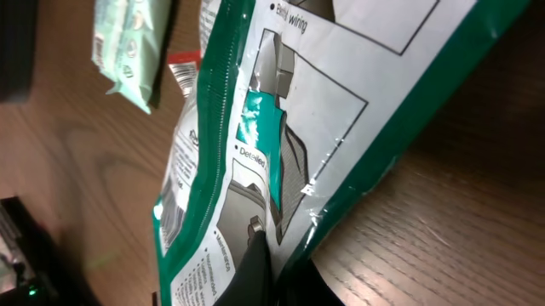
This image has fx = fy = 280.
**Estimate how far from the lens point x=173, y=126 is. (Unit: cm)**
20.7 cm.

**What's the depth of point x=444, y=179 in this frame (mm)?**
114 mm.

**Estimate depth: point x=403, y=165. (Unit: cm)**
12.2 cm.

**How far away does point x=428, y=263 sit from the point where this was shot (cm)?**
12.0 cm.

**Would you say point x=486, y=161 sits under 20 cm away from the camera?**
Yes.

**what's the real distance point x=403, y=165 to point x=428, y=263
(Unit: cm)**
4.4 cm.

